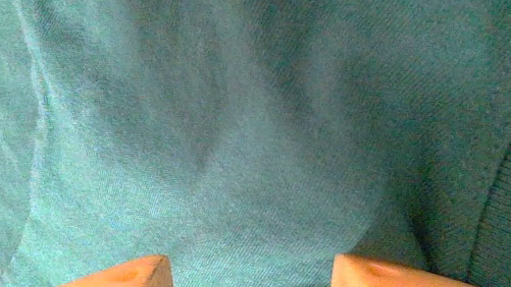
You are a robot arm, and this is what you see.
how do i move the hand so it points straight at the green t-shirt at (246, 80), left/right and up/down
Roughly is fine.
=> Go 0 centimetres left and 4 centimetres up.
